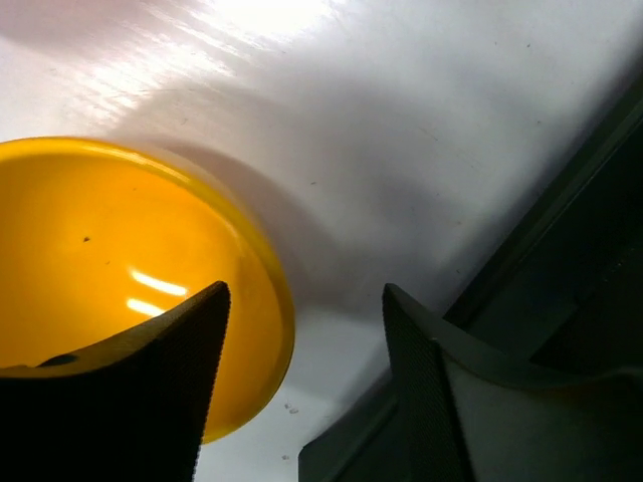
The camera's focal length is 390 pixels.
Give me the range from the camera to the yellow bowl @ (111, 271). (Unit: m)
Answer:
About 0.158 m
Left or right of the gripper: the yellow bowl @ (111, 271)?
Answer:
Left
